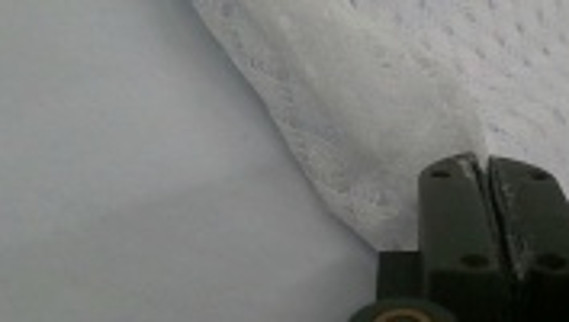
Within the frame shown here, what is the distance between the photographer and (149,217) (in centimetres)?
10.6

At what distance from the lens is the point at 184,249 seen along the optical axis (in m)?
0.106

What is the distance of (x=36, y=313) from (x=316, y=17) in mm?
56

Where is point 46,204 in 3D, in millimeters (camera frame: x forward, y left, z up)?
(104, 32, -6)

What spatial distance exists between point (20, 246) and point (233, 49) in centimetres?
3.9

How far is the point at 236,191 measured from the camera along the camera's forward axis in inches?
4.36

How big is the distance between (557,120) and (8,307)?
9.3cm

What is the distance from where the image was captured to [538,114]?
0.121 metres

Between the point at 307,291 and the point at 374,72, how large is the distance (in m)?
0.035

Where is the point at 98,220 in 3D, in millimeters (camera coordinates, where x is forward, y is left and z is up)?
(104, 26, -9)

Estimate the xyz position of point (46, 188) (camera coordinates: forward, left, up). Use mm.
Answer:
(104, 32, -4)

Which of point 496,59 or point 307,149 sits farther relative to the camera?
point 496,59

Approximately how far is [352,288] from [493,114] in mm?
40

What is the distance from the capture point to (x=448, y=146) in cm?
10.6

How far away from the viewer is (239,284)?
0.106 m

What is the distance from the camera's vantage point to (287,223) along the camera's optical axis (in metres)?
0.111

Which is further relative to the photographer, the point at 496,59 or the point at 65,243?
the point at 496,59

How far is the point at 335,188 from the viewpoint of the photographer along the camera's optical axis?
0.331ft

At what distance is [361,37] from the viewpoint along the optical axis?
107 millimetres
